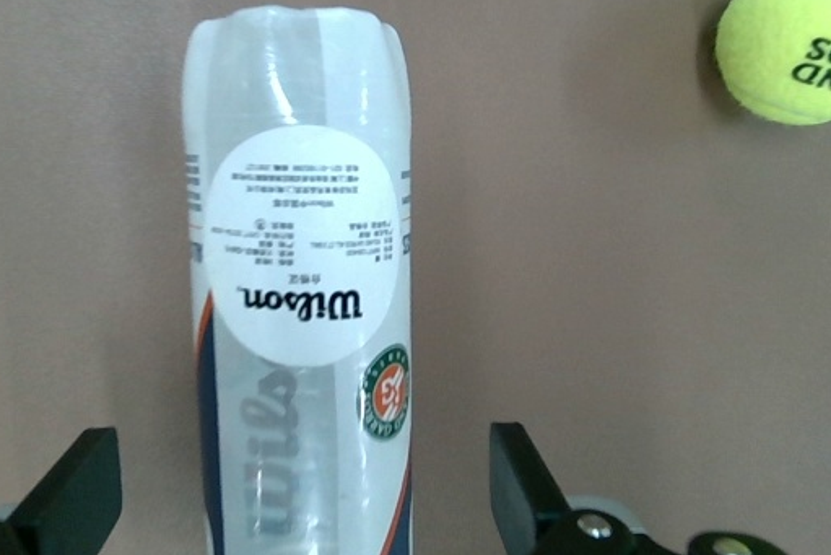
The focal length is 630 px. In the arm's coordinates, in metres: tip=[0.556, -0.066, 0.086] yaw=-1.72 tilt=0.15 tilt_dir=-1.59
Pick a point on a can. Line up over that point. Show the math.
Can: at (298, 350)
Where the gripper would land: (298, 401)
Offset right in the image ≈ 0.001 m
Offset up in the image ≈ 0.015 m
Image right, in the arm's axes = (cos(yaw), sin(yaw)) = (cos(-1.72), sin(-1.72)) = (-0.149, -0.989)
Image up, in the arm's axes = (-sin(yaw), cos(yaw)) = (0.989, -0.149)
Move = offset right * image right + offset up * image up = 0.001 * (-0.149, -0.989) + 0.015 * (0.989, -0.149) = (0.015, -0.003) m
Target = tip + move = (0.556, -0.066) + (0.015, -0.003) = (0.571, -0.069) m
Distance to move = sqrt(0.015^2 + (-0.003)^2) = 0.015 m
Lined up before the move (within 0.02 m)? 0.015 < 0.02, so yes
